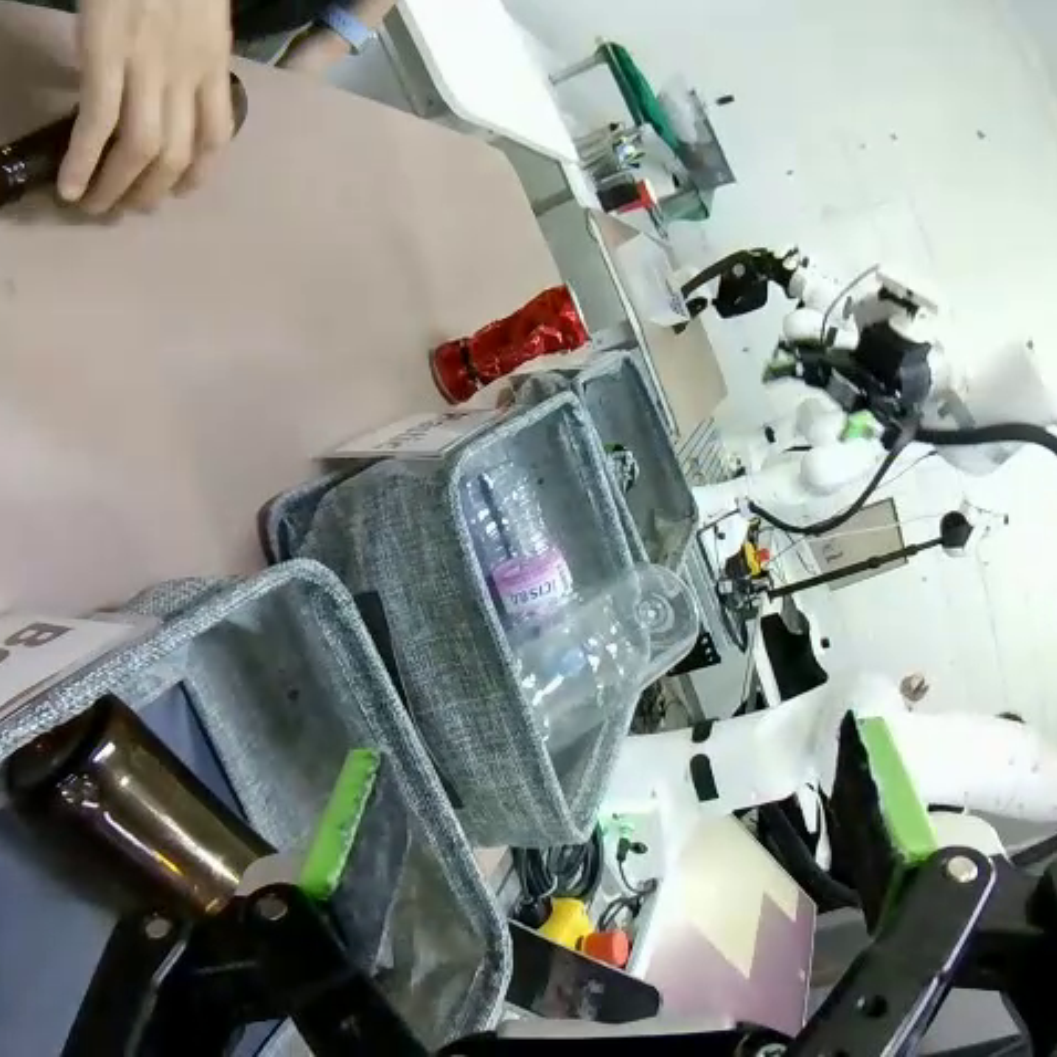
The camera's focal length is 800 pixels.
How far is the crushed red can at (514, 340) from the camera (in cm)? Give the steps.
Real size ≈ 12.6 cm
Opposite edges: (434, 378), (578, 312)
Size in the image = sqrt((578 - 434)^2 + (378 - 312)^2) = 158 px
Distance from the camera = focal length * real size / size in the image = 800 * 12.6 / 158 = 63.8 cm
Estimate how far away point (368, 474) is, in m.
0.403
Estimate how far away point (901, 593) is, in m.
2.776
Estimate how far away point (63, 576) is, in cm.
29.6
